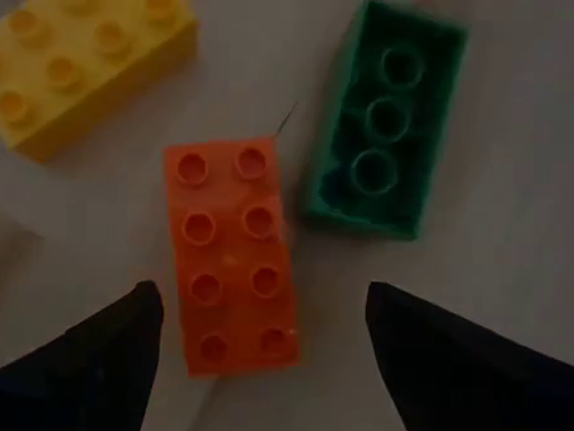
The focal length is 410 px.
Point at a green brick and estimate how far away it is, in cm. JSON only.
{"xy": [401, 51], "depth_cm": 11.6}
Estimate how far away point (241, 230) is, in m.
0.113
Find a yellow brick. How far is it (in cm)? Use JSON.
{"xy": [60, 61], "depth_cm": 11.2}
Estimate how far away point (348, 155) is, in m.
0.118
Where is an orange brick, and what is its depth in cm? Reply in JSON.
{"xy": [224, 205], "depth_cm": 11.3}
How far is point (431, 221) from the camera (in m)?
0.139
